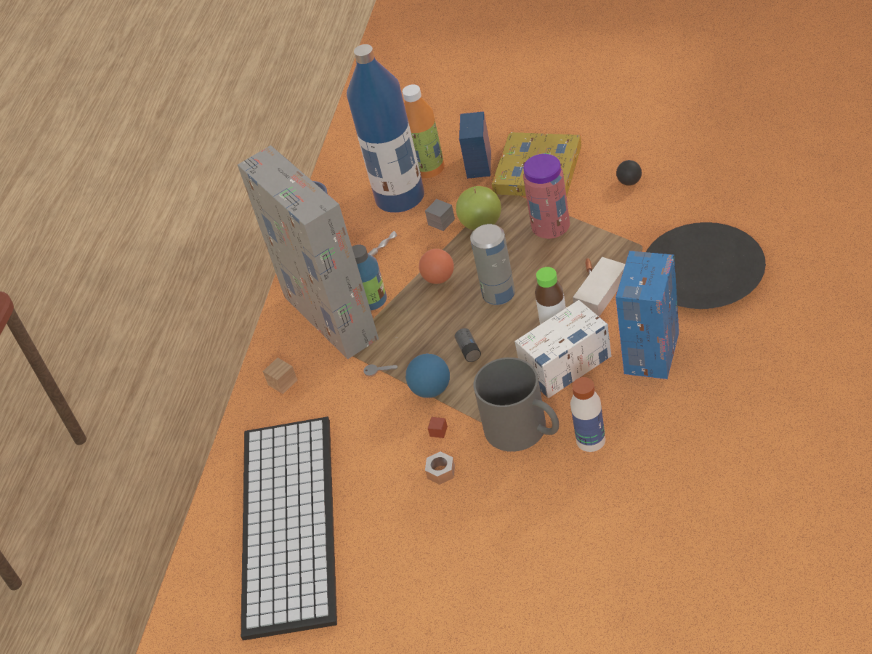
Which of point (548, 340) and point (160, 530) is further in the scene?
point (160, 530)

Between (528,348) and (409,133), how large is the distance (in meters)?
0.487

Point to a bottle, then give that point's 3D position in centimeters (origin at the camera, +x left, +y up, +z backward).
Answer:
(423, 132), at (2.2, 33.1, -240.4)

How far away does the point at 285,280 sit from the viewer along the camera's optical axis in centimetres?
226.7

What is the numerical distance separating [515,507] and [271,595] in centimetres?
35.7

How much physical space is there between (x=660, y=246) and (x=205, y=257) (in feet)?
5.192

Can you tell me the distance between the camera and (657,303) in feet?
6.438

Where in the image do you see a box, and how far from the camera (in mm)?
(647,314), 1985 mm

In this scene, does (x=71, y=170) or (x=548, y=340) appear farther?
(x=71, y=170)

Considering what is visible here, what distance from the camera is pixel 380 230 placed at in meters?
2.405

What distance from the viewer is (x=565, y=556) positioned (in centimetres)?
190.0

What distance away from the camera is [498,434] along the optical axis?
201.3cm

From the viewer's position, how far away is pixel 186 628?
1.924 meters

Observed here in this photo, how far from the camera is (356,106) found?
2.273 meters

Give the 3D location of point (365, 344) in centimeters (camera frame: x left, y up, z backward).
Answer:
(11.0, -2.7, -221.8)

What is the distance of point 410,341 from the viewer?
87.26 inches

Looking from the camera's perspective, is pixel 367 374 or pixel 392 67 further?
pixel 392 67

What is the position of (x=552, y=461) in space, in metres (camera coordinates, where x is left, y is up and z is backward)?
(-0.166, -0.191, -2.012)

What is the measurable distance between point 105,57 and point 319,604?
107.39 inches
